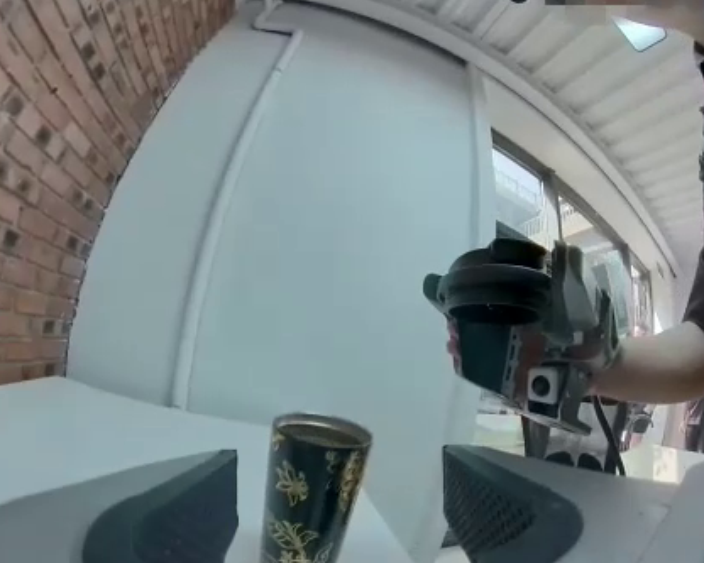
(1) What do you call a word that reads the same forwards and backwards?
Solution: A palindrome
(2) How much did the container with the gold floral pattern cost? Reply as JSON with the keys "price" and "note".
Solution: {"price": null, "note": "The price can't be told from the photo."}
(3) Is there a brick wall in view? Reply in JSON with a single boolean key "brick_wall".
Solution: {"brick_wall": true}
(4) How far apart, point to point, are the spot at <271, 411> and the spot at <207, 340>? Measure in millimeters.
Solution: 267 millimetres
(5) camera-to-spot at <430, 499> minus camera-to-point near <493, 298>? Measure in millimeters.
Solution: 535 millimetres
(6) How far are the point near <493, 298> and the spot at <532, 291> from each other? Measure in millimeters.
Solution: 24 millimetres
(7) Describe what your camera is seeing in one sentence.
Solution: A dark cylindrical container with gold floral decoration stands between two dark gripper fingers, with a pale wall, a brick wall and windows behind it, and a person's arm at the right by a dark handheld device.
